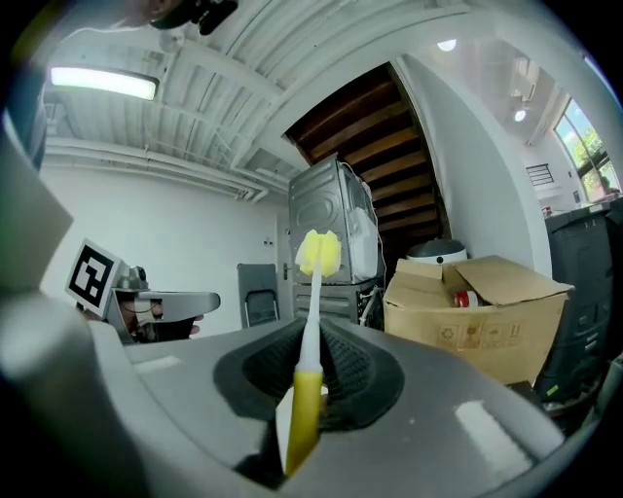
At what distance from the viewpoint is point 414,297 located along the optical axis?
1.381 ft

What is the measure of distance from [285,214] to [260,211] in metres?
0.62

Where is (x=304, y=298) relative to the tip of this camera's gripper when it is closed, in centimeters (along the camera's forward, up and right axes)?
(84.6, -29.8, -7.2)

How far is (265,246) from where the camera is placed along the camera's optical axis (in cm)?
252.3

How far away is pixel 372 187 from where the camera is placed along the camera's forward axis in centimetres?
169.8

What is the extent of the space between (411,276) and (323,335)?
2.668 feet

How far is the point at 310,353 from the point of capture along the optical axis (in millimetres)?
85

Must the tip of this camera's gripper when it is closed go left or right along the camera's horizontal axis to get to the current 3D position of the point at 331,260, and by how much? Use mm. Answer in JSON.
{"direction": "right", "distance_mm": 25}

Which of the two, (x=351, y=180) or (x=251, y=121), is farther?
(x=251, y=121)

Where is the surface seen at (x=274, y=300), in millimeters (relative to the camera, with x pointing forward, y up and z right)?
(2266, -884, -671)

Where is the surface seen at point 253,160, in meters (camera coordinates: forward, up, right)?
(1.823, 1.219, -0.890)

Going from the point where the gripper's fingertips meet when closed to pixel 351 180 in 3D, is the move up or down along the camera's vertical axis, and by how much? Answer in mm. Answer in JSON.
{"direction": "up", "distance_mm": 510}

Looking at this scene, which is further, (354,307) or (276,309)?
(276,309)

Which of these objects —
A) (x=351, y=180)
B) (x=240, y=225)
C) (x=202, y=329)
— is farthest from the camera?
(x=240, y=225)

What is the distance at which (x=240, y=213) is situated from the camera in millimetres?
2252

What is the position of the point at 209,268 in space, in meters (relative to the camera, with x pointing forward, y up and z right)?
(1.722, -0.310, -1.443)

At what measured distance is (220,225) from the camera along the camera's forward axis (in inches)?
76.92

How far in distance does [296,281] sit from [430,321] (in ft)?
2.77

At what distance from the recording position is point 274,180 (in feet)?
6.67

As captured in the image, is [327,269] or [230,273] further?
[230,273]

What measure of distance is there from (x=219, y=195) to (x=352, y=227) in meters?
2.20

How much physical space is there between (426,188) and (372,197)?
0.67 m

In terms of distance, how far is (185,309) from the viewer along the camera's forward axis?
0.13 m

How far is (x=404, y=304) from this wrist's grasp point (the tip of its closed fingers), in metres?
0.38

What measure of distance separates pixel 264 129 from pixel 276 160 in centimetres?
74.1

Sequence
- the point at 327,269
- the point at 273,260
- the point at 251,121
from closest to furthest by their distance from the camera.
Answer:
the point at 327,269, the point at 251,121, the point at 273,260

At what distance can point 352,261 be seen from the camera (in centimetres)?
77.5
